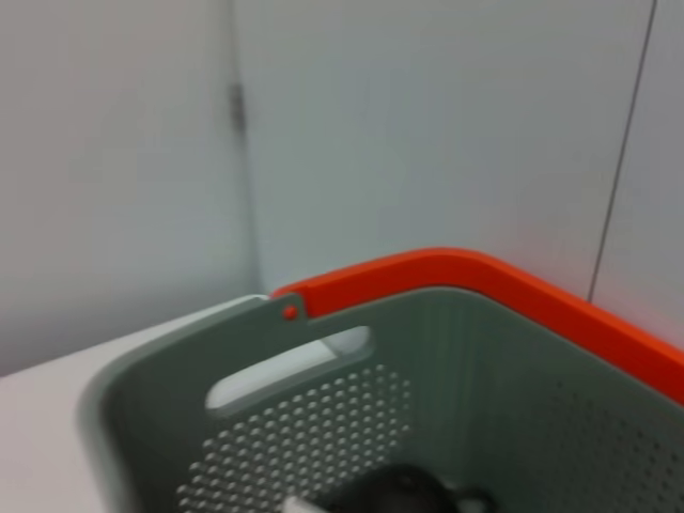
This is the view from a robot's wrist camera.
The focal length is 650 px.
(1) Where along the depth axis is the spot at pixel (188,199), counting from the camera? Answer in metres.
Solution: About 0.679 m.
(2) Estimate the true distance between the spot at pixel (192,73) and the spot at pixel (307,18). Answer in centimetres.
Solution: About 14.6 cm.
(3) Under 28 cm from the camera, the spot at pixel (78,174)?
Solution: No.
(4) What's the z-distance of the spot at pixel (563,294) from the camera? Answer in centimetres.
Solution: About 36.5 cm.
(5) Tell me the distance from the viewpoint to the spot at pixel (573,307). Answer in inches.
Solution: About 14.0 in.
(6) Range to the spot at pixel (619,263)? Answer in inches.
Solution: About 13.6 in.
